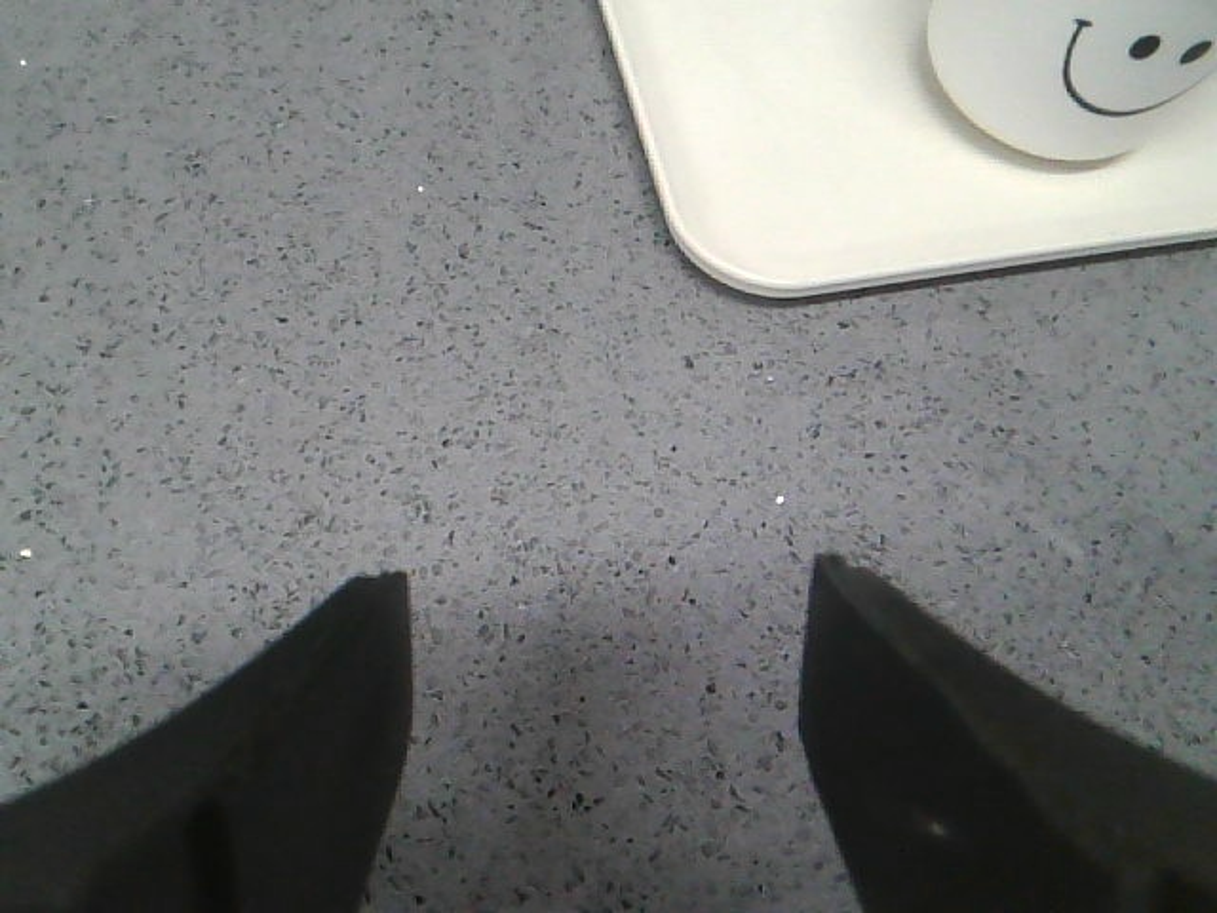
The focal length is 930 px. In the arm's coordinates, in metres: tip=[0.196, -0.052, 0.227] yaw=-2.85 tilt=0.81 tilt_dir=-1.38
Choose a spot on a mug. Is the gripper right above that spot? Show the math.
Mug: at (1071, 80)
Spot straight below the gripper: (537, 771)
Gap right in the image ≈ 0.138 m
Gap up in the image ≈ 0.184 m
Image right, in the arm's axes = (cos(yaw), sin(yaw)) = (cos(-2.85), sin(-2.85)) = (-0.958, -0.287)
Image up, in the arm's axes = (-sin(yaw), cos(yaw)) = (0.287, -0.958)
Move = gap right · image right + gap up · image up = 0.138 · (-0.958, -0.287) + 0.184 · (0.287, -0.958) = (-0.079, -0.216) m
Goal = tip + move = (0.196, -0.052) + (-0.079, -0.216) = (0.117, -0.268) m
Distance to move = √((-0.079)² + (-0.216)²) = 0.230 m
Lined up (within 0.02 m)? 0.230 ≥ 0.02, so no
